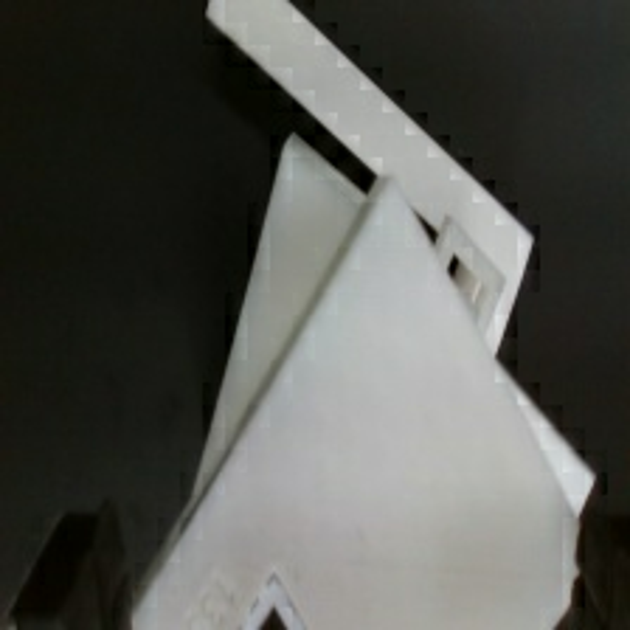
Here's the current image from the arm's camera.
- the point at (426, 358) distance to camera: 9.2 cm.
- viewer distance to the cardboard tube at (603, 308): Not in view.
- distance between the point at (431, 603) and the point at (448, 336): 3.3 cm.
